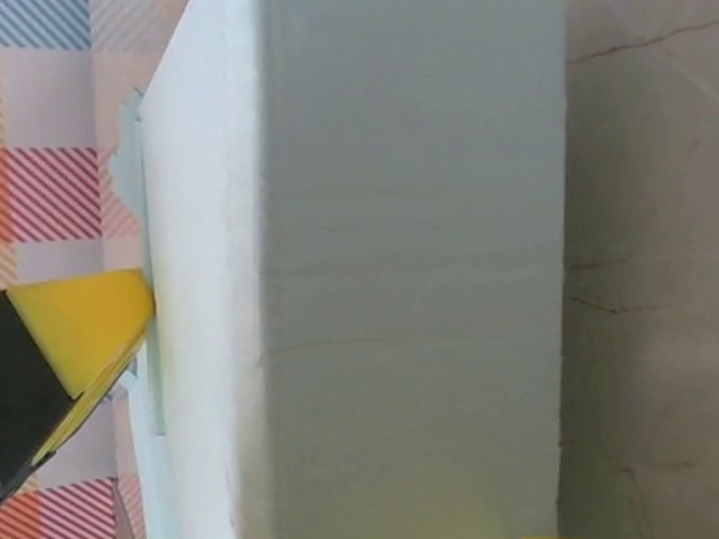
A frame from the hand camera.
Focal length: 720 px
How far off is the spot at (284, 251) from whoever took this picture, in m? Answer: 0.076
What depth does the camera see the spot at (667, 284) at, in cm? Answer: 9.8
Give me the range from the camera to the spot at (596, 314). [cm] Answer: 10.9
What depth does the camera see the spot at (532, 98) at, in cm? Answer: 8.4
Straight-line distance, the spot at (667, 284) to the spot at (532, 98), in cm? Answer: 3.3
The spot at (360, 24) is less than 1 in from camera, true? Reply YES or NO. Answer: NO
